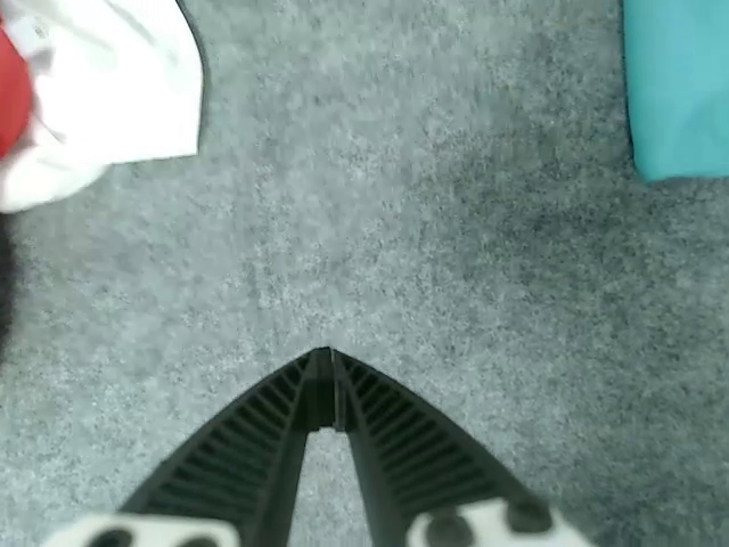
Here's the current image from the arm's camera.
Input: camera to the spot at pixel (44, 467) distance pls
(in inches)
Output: 10.3 in
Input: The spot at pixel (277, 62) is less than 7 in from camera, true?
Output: Nope
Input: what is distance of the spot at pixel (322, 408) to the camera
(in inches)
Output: 4.8 in
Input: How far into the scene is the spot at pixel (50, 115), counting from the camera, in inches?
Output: 9.7 in
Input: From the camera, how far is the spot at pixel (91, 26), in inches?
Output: 9.8 in
